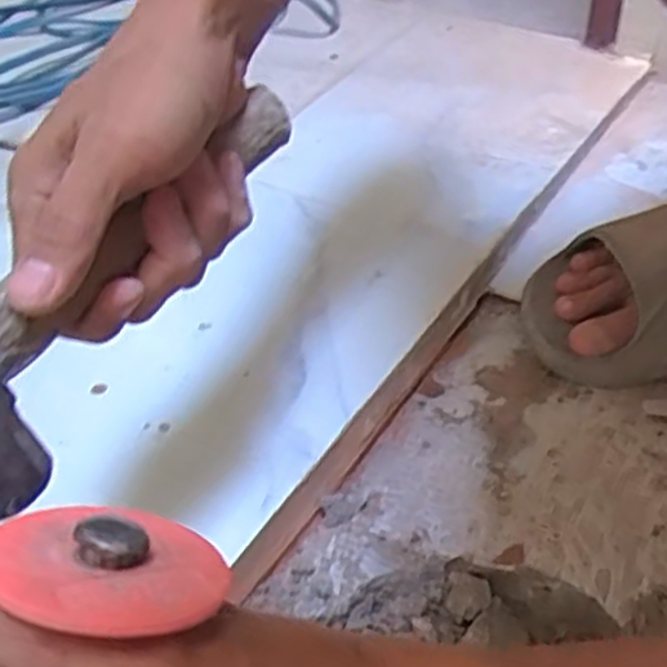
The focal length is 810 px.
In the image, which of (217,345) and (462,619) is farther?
(217,345)

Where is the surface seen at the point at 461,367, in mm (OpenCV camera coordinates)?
(91, 26, 575)

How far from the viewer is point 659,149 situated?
75.1 cm

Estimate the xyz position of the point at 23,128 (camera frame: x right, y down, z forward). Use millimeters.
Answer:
(-287, -185, 801)

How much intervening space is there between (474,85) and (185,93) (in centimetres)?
56.9

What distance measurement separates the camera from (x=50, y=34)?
96.5 cm

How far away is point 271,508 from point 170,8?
0.250 metres

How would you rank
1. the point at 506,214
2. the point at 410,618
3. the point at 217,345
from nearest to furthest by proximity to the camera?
1. the point at 410,618
2. the point at 217,345
3. the point at 506,214

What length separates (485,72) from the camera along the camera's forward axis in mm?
854

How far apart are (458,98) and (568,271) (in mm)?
293

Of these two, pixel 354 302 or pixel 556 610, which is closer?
pixel 556 610

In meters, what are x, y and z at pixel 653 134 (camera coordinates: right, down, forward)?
(0.294, -0.178, 0.767)

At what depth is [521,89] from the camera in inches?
32.09

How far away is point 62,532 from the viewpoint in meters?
0.264

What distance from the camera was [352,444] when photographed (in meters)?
0.501

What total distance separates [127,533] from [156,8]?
20.2cm

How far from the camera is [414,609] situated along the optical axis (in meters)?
0.444

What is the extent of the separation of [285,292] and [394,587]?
23.5 cm

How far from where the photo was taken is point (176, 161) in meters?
0.320

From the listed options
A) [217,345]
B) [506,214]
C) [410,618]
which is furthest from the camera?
[506,214]

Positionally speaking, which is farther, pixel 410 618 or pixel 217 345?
pixel 217 345

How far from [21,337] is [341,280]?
0.327m

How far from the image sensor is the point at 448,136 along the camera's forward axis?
2.471ft
